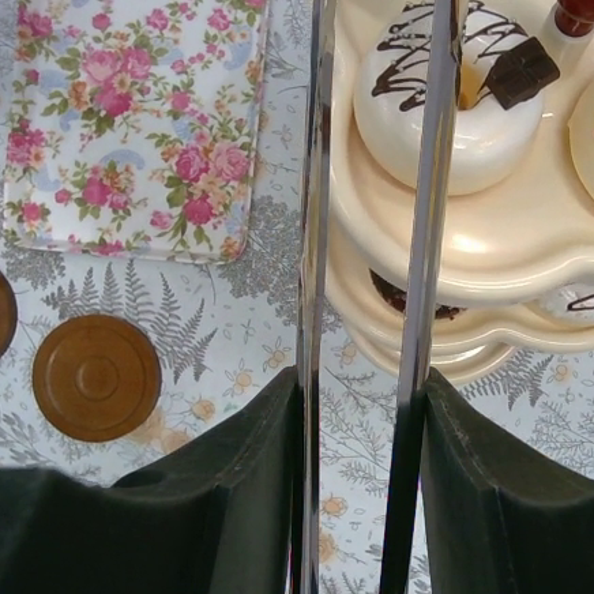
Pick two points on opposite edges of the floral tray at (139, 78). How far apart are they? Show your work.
Real size ≈ 21.4 cm
Endpoints: (12, 101), (258, 121)
Size in pixels = √((258 − 12)² + (121 − 101)²) = 247 px
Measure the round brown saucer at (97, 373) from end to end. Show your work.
Real size ≈ 10.8 cm
Endpoints: (96, 315), (96, 442)
Size in pixels = 442 − 315 = 127 px
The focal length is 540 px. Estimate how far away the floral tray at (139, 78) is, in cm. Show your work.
Depth = focal length × real size ÷ size in pixels = 540 × 21.4 ÷ 247 = 46.8 cm
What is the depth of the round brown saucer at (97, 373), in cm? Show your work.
Depth = focal length × real size ÷ size in pixels = 540 × 10.8 ÷ 127 = 45.9 cm
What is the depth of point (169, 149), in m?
0.457
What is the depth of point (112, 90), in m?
0.458
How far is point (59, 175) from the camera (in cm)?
46.2
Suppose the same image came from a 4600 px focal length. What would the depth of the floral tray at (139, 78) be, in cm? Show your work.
Depth = focal length × real size ÷ size in pixels = 4600 × 21.4 ÷ 247 = 398.5 cm
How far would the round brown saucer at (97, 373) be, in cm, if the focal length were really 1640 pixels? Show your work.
Depth = focal length × real size ÷ size in pixels = 1640 × 10.8 ÷ 127 = 139.5 cm
